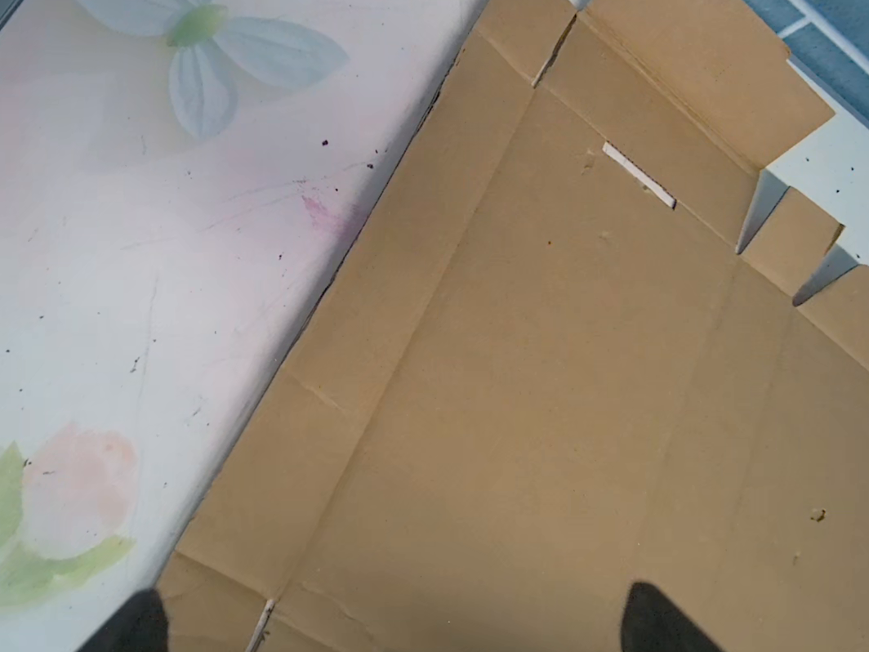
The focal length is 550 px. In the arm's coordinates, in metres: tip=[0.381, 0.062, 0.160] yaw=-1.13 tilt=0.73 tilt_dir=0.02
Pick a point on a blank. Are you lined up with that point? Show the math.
Blank: pixel (560, 393)
Where the gripper would land if it went straight down: (263, 491)
Error right in the image: about 0.148 m
Error up in the image: about 0.037 m
Image right, in the arm's axes = (cos(yaw), sin(yaw)) = (cos(-1.13), sin(-1.13)) = (0.427, -0.904)
Image up, in the arm's axes = (-sin(yaw), cos(yaw)) = (0.904, 0.427)
Move = error right * image right + error up * image up = 0.148 * (0.427, -0.904) + 0.037 * (0.904, 0.427) = (0.097, -0.118) m
New position = tip + move = (0.381, 0.062) + (0.097, -0.118) = (0.478, -0.056) m
Length of the move = sqrt(0.097^2 + (-0.118)^2) = 0.153 m
Lined up (within 0.02 m)? 0.153 >= 0.02, so no
